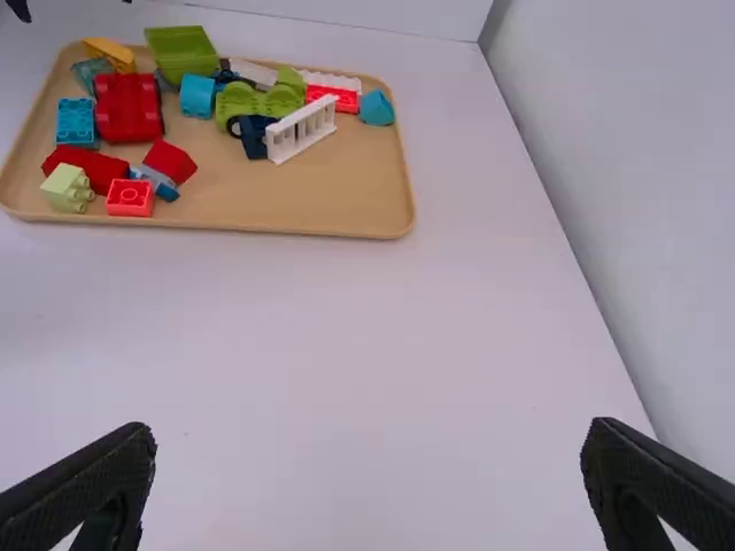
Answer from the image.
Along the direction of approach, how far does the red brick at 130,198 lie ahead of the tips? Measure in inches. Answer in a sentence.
Measured along the approach axis, the fingertips are short of the red brick at 130,198 by 12.5 in.

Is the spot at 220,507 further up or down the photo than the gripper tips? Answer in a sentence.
In the photo, the spot at 220,507 appears further down.

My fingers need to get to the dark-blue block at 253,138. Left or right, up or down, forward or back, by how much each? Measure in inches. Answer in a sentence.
Along the gripper's own axes, the dark-blue block at 253,138 is offset from the fingertips by 4.7 in left, 0.2 in up and 15.6 in forward.

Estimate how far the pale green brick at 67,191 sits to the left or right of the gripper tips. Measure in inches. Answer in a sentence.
The lateral offset of the pale green brick at 67,191 from the gripper fingertips is 9.9 in left.

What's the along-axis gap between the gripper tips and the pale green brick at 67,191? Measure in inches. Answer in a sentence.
In the pointing direction, the distance still to close between the jaws and the pale green brick at 67,191 is 11.6 in.

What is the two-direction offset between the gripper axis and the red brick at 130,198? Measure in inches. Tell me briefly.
Shift 8.4 in left and 1.3 in down.

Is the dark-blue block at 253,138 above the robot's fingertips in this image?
Yes.

